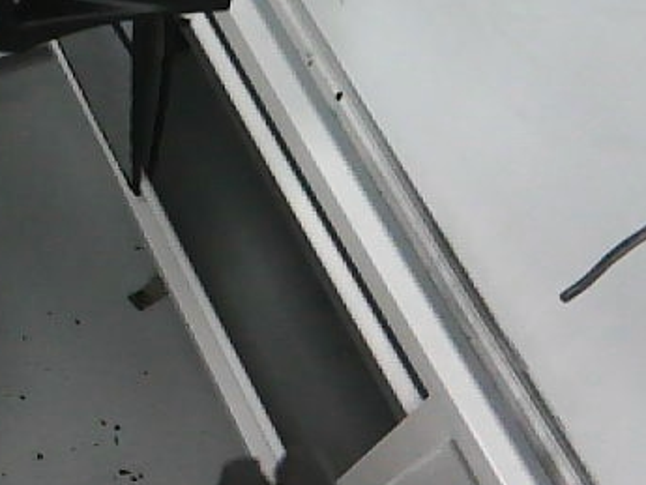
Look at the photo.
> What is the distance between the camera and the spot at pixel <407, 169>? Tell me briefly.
The depth of the spot at pixel <407, 169> is 34.8 centimetres.
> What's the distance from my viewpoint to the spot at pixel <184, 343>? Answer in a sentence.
The distance between the lens and the spot at pixel <184, 343> is 120.6 centimetres.
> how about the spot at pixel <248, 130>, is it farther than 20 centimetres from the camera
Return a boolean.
True
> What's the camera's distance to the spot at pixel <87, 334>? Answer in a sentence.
The estimated depth of the spot at pixel <87, 334> from the camera is 118.5 centimetres.
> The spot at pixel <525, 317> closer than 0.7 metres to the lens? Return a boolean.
True
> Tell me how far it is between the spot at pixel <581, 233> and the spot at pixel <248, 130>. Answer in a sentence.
A string stretched from the spot at pixel <581, 233> to the spot at pixel <248, 130> would measure 25.6 centimetres.
